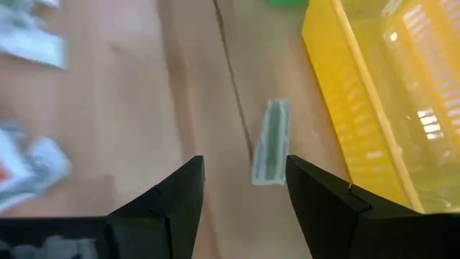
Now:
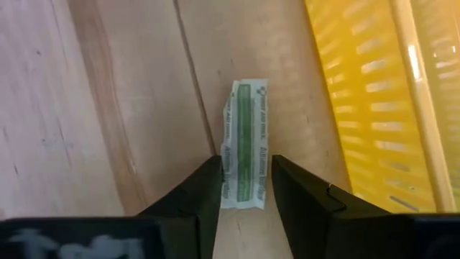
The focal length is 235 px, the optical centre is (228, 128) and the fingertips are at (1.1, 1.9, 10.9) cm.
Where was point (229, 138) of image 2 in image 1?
[263, 134]
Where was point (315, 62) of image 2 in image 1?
[319, 91]
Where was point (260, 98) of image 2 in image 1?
[285, 109]
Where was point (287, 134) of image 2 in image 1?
[301, 137]
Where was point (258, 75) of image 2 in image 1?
[283, 97]
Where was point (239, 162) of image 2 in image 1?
[268, 153]
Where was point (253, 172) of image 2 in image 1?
[277, 160]
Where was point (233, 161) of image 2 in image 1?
[265, 152]
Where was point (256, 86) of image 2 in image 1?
[283, 102]
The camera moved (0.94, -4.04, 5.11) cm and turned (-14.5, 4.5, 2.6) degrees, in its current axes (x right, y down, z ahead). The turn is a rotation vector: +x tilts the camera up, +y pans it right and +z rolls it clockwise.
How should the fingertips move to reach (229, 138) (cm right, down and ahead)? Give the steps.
In image 1: (263, 134)
Lens distortion: small
With the camera's turn undone = (263, 134) rotated by (14.5, -4.5, -2.6) degrees = (244, 73)
Parallax in y = 73 - 138 = -65 px
Pixels from centre = 73 - 128 = -55 px
Depth = (focal length * move down - pixels from centre * move ahead) / parallax = (235 * (-4.04) - (-55) * 5.11) / (-65) = (-949.4 - (-281.05)) / (-65) = -668.35 / (-65) = 10.3 cm
Right of the camera = (x - centre x) * depth / focal length = (229 - 228) * 10.3 / 235 = 0.0 cm
Down from the camera = (y - centre y) * depth / focal length = (138 - 128) * 10.3 / 235 = 0.4 cm
Offset = (right, down, depth) - fingertips = (0.0, 0.4, 10.3) - (1.1, 1.9, 10.9) = (-1.1, -1.5, -0.6) cm
Is that point where the fingertips would close? maybe
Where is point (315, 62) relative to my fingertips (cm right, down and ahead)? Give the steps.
In image 1: (319, 91)
Lens distortion: small
With the camera's turn undone = (319, 91) rotated by (14.5, -4.5, -2.6) degrees = (301, 24)
Parallax in y = 24 - 62 = -38 px
Pixels from centre = 24 - 128 = -104 px
Depth = (focal length * move down - pixels from centre * move ahead) / parallax = (235 * (-4.04) - (-104) * 5.11) / (-38) = (-949.4 - (-531.44)) / (-38) = -417.96 / (-38) = 11.0 cm
Right of the camera = (x - centre x) * depth / focal length = (315 - 228) * 11.0 / 235 = 4.1 cm
Down from the camera = (y - centre y) * depth / focal length = (62 - 128) * 11.0 / 235 = -3.1 cm
Offset = (right, down, depth) - fingertips = (4.1, -3.1, 11.0) - (1.1, 1.9, 10.9) = (3.0, -5.0, 0.1) cm
Is that point where the fingertips would close? no
